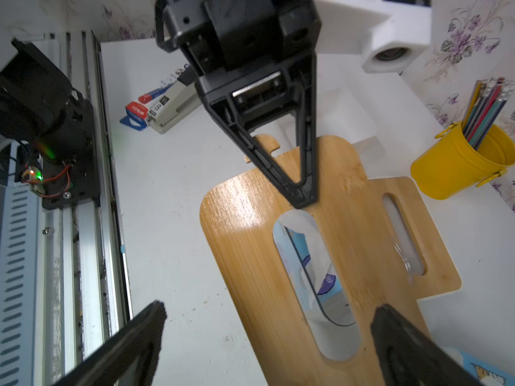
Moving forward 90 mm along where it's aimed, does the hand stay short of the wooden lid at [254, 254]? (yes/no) No
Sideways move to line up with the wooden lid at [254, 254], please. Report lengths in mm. Left 7 mm
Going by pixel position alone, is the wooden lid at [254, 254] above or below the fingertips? Above
